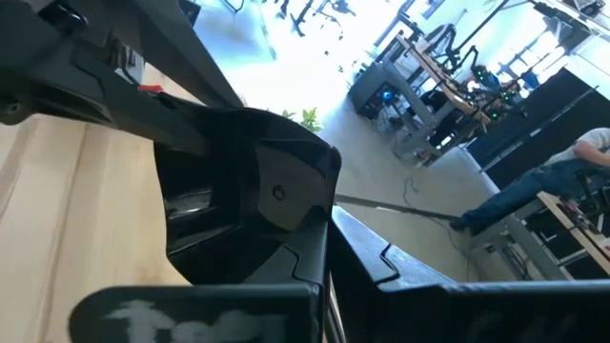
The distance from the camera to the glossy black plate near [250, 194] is 0.15 m.
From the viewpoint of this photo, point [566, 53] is 4.01 m away.
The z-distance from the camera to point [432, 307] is 0.04 m.
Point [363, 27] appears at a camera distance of 4.67 m.
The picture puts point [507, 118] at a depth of 3.82 m.
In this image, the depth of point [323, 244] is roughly 0.08 m.
